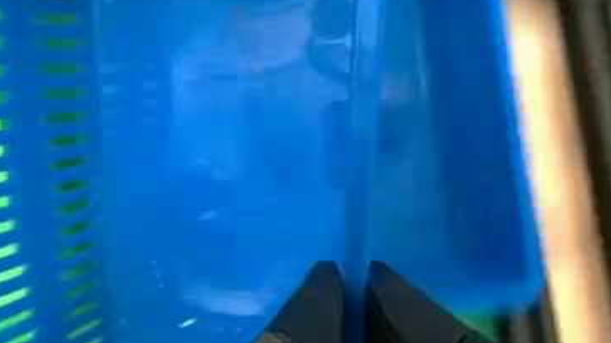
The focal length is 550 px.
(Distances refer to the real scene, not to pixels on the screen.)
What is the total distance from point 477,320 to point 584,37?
0.134m

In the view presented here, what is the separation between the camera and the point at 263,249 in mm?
177

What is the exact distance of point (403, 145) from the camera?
0.233 metres

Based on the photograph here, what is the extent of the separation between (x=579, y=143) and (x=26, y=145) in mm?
228

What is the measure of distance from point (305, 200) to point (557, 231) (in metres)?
0.137

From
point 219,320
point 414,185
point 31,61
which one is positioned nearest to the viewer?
point 31,61

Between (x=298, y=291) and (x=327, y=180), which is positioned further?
(x=327, y=180)

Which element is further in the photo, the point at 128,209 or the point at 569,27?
the point at 569,27

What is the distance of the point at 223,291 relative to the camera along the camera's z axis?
0.181 meters

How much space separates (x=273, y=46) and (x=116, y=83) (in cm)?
5.4

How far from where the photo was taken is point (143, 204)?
0.597 ft

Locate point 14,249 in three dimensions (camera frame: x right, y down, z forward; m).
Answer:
(-0.086, 0.023, 0.156)

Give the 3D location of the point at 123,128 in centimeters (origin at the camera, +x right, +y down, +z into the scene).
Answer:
(-6.1, -1.4, 18.0)

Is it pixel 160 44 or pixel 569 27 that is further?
pixel 569 27

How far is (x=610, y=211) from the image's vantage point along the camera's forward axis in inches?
9.54

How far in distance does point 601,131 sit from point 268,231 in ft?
0.530

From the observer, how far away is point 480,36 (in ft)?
0.634

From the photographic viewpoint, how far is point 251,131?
17.6 centimetres

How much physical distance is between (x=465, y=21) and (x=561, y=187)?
0.319ft

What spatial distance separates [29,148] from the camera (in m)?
0.160

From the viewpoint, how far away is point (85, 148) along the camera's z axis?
0.177m

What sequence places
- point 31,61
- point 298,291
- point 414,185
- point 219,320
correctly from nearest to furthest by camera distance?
point 298,291, point 31,61, point 219,320, point 414,185

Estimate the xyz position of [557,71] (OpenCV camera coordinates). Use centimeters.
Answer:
(11.6, -4.6, 25.4)
